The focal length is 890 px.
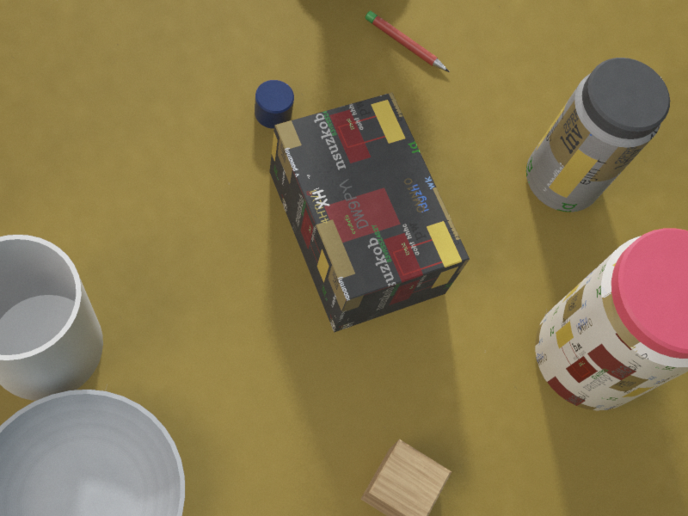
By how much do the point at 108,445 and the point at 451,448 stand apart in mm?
243

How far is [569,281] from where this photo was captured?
70.7 cm

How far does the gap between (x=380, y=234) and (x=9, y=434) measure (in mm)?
282

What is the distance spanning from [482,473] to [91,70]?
0.442m

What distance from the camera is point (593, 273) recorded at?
58.9 cm

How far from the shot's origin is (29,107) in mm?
703

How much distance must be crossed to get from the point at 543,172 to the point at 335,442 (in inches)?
10.45

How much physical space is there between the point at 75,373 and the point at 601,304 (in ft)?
1.145

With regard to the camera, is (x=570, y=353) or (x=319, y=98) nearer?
(x=570, y=353)

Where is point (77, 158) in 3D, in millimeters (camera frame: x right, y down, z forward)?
(-208, -78, 692)

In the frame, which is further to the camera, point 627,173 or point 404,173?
point 627,173

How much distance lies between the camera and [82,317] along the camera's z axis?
55.4 centimetres

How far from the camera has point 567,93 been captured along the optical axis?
774mm

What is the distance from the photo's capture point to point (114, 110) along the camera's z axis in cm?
71.2

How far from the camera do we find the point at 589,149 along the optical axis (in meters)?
0.637

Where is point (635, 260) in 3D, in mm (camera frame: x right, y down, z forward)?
(180, 1, 548)

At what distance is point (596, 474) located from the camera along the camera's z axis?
2.140 feet

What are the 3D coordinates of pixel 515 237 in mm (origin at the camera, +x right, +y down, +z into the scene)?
(139, -16, 716)

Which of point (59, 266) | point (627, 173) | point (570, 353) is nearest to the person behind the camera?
point (59, 266)

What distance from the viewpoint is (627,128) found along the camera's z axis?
1.989 feet

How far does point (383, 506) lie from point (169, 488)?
14.4cm

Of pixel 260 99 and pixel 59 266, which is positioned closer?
pixel 59 266

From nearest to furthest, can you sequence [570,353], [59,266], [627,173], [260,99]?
[59,266] → [570,353] → [260,99] → [627,173]
